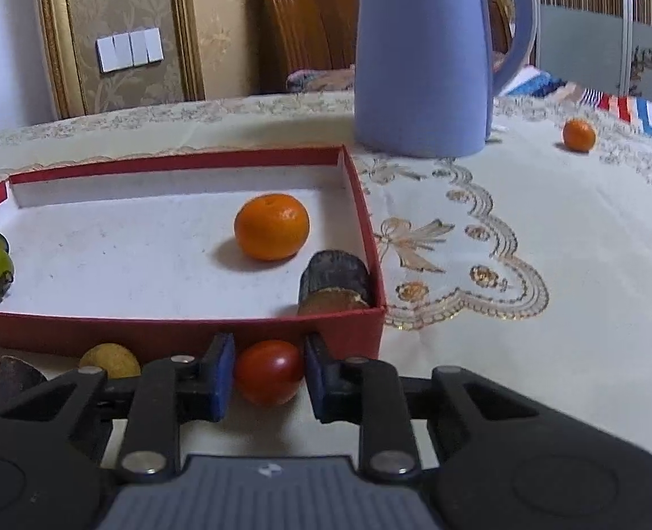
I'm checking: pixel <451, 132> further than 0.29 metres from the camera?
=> Yes.
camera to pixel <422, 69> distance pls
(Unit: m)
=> 0.364
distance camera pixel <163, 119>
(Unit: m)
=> 0.565
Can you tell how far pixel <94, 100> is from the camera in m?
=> 0.878
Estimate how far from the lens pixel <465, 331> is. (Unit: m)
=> 0.201
